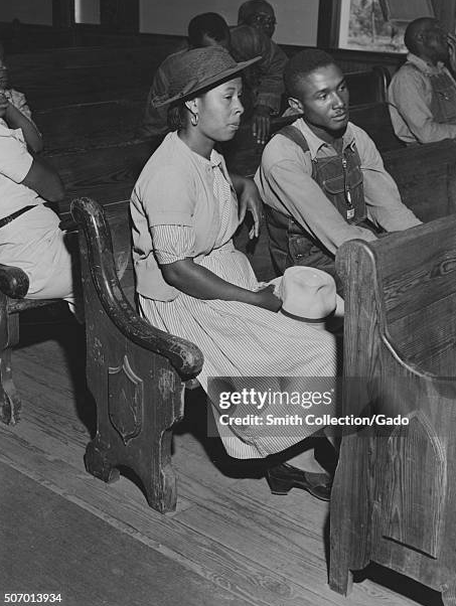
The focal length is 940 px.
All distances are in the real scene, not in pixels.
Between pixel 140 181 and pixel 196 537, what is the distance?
110 centimetres

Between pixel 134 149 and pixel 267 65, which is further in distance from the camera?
pixel 267 65

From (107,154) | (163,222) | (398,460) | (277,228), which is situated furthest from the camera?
(107,154)

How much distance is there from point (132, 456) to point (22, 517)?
0.39 metres

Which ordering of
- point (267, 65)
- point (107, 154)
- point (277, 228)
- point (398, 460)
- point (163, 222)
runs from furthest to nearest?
point (267, 65) → point (107, 154) → point (277, 228) → point (163, 222) → point (398, 460)

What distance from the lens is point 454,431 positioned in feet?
7.18

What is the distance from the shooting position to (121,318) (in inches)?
114

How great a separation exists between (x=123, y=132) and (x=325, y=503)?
9.20 ft

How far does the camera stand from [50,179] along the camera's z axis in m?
3.43

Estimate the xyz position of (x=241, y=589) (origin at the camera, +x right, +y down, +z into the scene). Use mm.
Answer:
(36, 779, 2562)

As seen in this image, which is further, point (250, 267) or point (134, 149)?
point (134, 149)

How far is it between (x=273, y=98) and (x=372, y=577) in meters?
3.78

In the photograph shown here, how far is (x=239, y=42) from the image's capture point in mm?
6029

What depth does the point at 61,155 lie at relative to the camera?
3.94m

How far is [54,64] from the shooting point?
626 centimetres

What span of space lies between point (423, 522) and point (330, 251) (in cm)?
122

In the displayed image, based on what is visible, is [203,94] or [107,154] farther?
[107,154]

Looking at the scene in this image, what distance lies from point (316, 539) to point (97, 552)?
0.65 metres

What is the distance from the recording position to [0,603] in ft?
8.07

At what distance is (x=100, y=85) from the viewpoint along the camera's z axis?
646cm

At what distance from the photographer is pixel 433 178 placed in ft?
13.8

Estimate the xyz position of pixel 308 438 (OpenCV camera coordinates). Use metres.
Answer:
(0.28, 0.46, 3.22)

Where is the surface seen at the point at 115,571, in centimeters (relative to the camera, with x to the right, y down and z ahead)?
(-31, 75, 263)
